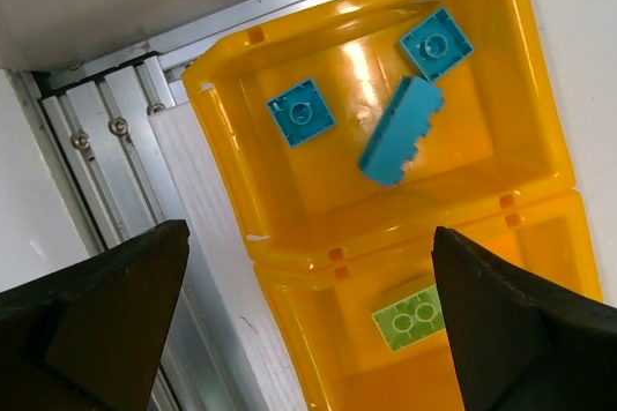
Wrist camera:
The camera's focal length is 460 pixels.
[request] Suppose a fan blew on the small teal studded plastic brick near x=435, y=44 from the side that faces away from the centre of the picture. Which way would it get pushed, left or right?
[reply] Left
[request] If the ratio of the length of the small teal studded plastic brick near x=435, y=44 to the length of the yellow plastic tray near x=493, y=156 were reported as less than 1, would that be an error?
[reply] No
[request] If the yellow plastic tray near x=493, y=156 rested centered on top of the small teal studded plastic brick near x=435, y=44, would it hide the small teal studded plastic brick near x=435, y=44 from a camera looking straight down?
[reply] Yes
